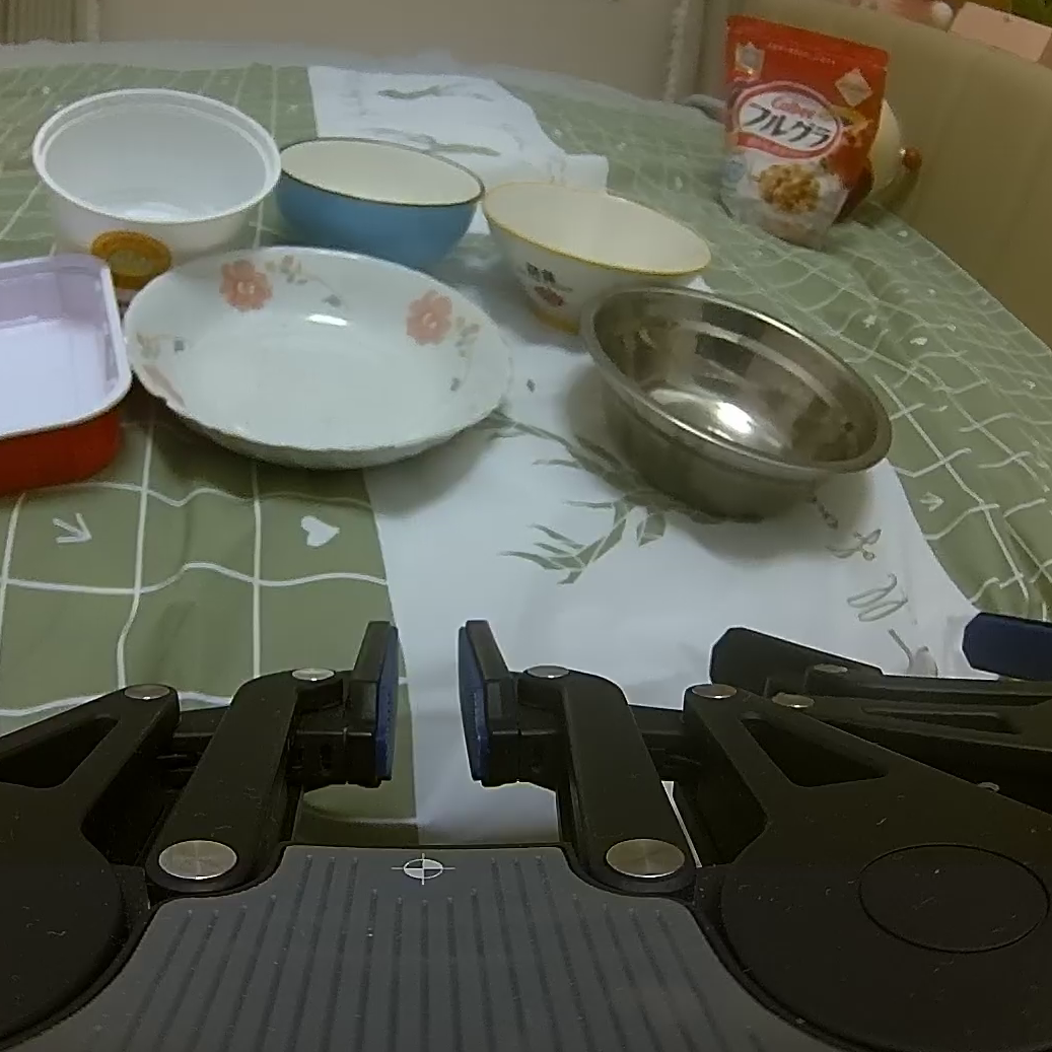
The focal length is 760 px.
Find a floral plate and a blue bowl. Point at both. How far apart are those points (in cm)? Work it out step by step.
Floral plate: pixel (317, 354), depth ≈ 40.4 cm
Blue bowl: pixel (377, 203), depth ≈ 43.1 cm
Difference in the image plane ≈ 9.9 cm
Depth difference = 43.1 − 40.4 = 2.7 cm
Distance = √(difference in the image plane² + depth difference²) = √(9.9² + 2.7²) = 10.3 cm
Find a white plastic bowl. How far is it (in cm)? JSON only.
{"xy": [155, 177], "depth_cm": 46.2}
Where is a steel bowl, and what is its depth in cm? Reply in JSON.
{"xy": [732, 399], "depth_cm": 41.6}
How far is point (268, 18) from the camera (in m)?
2.033
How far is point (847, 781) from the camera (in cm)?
7.0
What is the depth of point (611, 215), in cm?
52.2
